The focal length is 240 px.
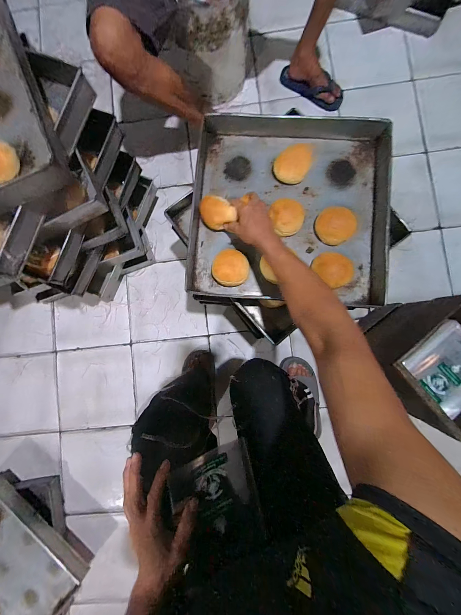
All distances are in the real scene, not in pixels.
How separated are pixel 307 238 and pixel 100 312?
779mm

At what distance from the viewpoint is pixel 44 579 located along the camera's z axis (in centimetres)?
81.0

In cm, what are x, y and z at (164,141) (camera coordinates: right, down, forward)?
(-27.8, -69.6, 98.2)

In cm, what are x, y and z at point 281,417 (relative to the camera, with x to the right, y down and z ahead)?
(9.4, 20.5, 44.9)

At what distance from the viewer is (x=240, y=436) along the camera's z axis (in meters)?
0.463

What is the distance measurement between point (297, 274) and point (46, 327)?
3.201 ft

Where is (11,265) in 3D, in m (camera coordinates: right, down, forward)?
(-0.437, -0.084, 0.465)

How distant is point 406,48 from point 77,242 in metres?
1.525

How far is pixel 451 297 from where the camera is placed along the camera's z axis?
1.868 feet

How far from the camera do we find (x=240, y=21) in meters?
0.730

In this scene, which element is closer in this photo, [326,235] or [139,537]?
[139,537]

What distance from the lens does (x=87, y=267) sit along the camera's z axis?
69.3cm

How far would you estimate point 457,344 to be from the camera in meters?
0.570

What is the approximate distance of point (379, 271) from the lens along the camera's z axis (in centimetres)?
55.6

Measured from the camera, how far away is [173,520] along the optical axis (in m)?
0.350

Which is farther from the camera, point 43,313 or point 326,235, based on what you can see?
point 43,313

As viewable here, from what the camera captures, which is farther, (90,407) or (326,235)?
(90,407)

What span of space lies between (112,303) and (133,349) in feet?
0.638

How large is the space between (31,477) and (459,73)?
2453mm

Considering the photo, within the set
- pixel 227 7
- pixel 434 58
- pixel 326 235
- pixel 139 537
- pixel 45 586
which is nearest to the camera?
pixel 139 537

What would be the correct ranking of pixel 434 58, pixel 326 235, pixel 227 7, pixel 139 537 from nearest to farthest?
pixel 139 537 < pixel 326 235 < pixel 227 7 < pixel 434 58

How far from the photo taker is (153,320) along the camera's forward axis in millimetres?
895

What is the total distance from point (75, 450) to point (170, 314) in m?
0.624
